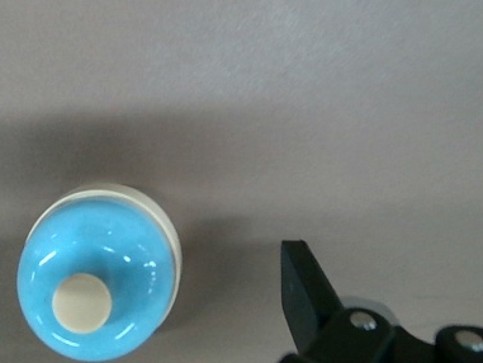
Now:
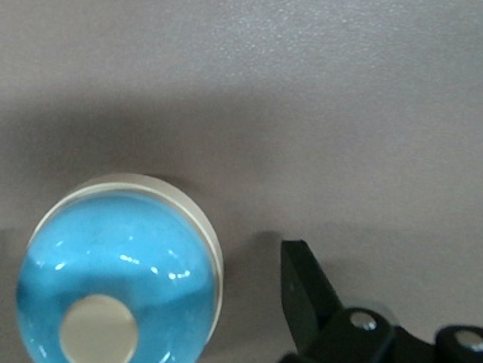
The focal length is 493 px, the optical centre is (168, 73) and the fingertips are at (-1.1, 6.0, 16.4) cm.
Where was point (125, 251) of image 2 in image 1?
[105, 243]
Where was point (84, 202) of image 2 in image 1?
[73, 204]
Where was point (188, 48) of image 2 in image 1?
[177, 77]
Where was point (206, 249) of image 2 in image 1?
[166, 244]
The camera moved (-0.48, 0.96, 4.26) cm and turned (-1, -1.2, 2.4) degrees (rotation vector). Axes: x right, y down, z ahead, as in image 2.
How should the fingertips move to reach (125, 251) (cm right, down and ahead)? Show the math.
Same point in image 1: (105, 243)
Lens distortion: small
Without the rotation = (105, 243) rotated by (1, 1.2, -2.4) degrees = (123, 235)
Parallax in y = 235 - 251 = -16 px
Pixels from centre = 235 - 73 = 162 px
Depth = (focal length × move down - pixels from centre × move ahead) / parallax = (493 × 0.96 - 162 × 4.26) / (-16) = (473.28 - 690.12) / (-16) = -216.84 / (-16) = 13.6 cm
Right of the camera = (x - centre x) × depth / focal length = (125 - 168) × 13.6 / 493 = -1.2 cm
Down from the camera = (y - centre y) × depth / focal length = (251 - 73) × 13.6 / 493 = 4.9 cm
Offset = (right, down, depth) - fingertips = (-1.2, 4.9, 13.6) - (-1.1, 6.0, 16.4) = (-0.1, -1.1, -2.8) cm
Between the fingers? maybe
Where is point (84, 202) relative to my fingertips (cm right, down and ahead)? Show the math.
Same point in image 1: (73, 204)
Lens distortion: small
Without the rotation = (73, 204) rotated by (1, 1.2, -2.4) degrees = (89, 198)
Parallax in x = 89 - 84 = 5 px, too small to triangulate
Depth ≈ 14.5 cm
Right of the camera = (x - centre x) × depth / focal length = (84 - 168) × 14.5 / 493 = -2.5 cm
Down from the camera = (y - centre y) × depth / focal length = (202 - 73) × 14.5 / 493 = 3.8 cm
Offset = (right, down, depth) - fingertips = (-2.5, 3.8, 14.5) - (-1.1, 6.0, 16.4) = (-1.4, -2.2, -1.9) cm
Between the fingers? no
